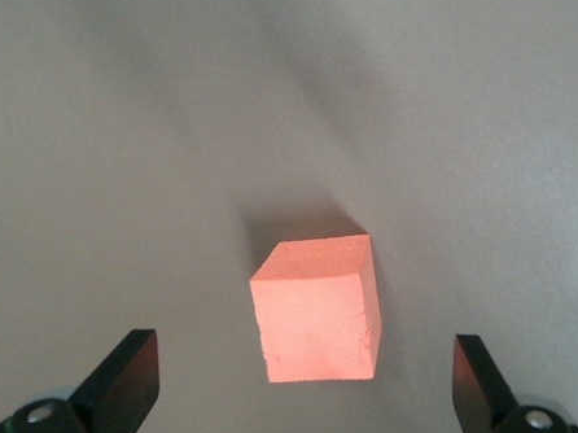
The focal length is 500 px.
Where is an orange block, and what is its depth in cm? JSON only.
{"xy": [315, 310], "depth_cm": 26.1}
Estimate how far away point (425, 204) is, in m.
0.301
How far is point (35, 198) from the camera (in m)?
0.341
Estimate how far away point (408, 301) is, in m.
0.316
